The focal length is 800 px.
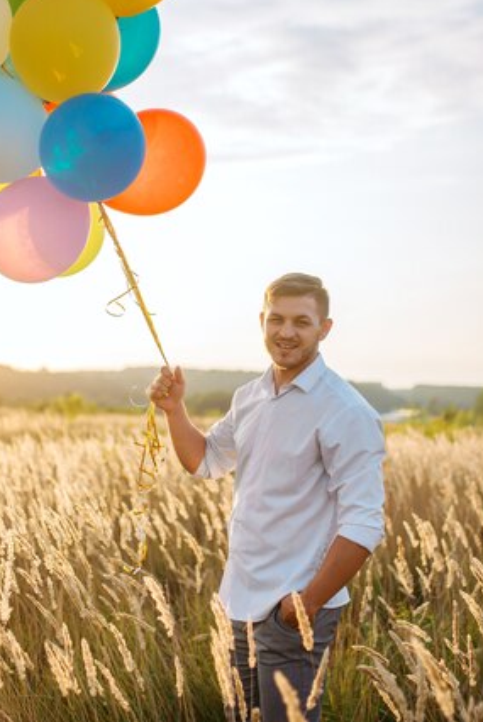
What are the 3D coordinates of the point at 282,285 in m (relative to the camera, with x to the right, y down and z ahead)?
(0.14, -0.26, 2.70)

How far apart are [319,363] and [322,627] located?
838mm

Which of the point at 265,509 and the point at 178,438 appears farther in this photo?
the point at 178,438

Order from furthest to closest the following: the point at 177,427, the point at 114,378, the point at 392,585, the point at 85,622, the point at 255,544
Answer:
1. the point at 114,378
2. the point at 392,585
3. the point at 85,622
4. the point at 177,427
5. the point at 255,544

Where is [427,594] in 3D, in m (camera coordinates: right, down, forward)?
(0.87, 1.09, 3.87)

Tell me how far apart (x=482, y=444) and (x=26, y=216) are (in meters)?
7.83

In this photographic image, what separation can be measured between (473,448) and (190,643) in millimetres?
6248

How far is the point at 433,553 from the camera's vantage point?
10.7ft

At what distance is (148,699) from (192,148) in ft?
7.46

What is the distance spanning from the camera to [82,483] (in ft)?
18.5

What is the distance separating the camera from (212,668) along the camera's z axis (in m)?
3.40

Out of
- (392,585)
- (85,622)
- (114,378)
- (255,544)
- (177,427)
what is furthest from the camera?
(114,378)

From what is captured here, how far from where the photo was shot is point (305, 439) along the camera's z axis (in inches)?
101

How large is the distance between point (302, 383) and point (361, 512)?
0.45 metres

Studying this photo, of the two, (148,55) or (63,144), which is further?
(148,55)

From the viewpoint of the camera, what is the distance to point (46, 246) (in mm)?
3200

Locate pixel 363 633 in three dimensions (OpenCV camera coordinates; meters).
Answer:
(0.59, 1.32, 4.01)

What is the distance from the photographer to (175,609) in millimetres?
4314

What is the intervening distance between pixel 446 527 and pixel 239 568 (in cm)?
151

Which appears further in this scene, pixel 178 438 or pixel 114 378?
pixel 114 378

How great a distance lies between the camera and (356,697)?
10.5 ft

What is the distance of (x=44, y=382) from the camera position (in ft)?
225

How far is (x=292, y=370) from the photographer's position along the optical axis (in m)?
2.71
